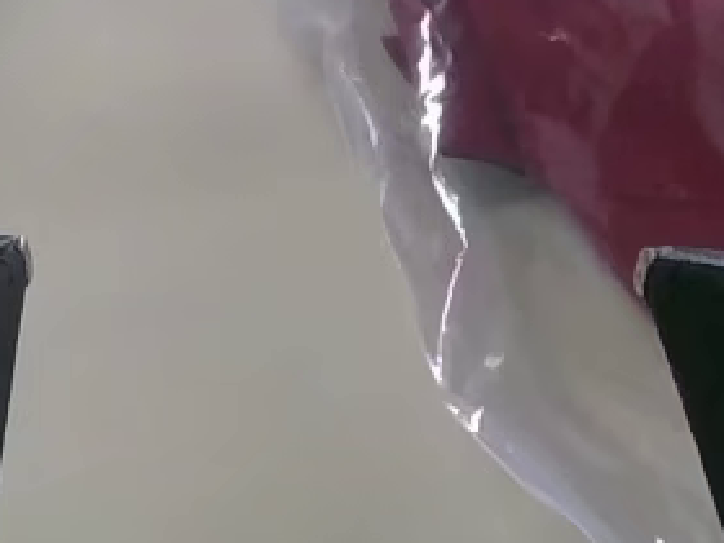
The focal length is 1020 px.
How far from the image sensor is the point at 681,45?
0.186 metres

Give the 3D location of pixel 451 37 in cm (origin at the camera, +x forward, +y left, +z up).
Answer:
(22.2, -1.9, 5.1)

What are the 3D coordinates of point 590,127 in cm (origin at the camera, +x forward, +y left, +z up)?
(20.2, -4.4, 2.8)

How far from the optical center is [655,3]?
18.9 cm

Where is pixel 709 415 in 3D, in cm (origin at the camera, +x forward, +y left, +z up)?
(9.5, -3.1, -1.3)

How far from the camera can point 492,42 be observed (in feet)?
0.703

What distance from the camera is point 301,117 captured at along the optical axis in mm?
248

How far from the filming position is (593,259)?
0.214 m

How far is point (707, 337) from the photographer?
3.71 inches

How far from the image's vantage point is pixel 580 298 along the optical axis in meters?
0.210

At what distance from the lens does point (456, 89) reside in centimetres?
22.5

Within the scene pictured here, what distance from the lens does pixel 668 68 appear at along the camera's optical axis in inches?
7.38
